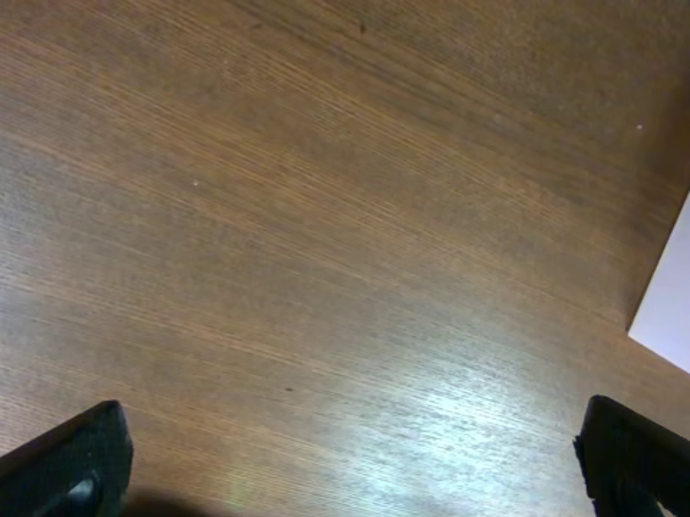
Question: What distance separates the spot at <97, 36> from the camera?
Answer: 23.2 centimeters

Question: How far does the spot at <204, 81> lie from the point of view of this shot?
Answer: 24.5 centimeters

Question: Work out how much farther the spot at <357, 318> lies from the camera than the spot at <58, 82> does.
Answer: 6.4 centimeters

Question: How far off is the spot at <174, 270> from whoever took this picture?
Answer: 27.2 centimeters

Question: Depth reading at the spot at <436, 447>?
Answer: 33.9 centimeters

Question: Depth of the spot at <528, 72> from the viewer?
Answer: 27.0 centimeters

Question: how far is it the spot at <357, 318> to the spot at <174, 270>
Answer: 11.4 centimeters

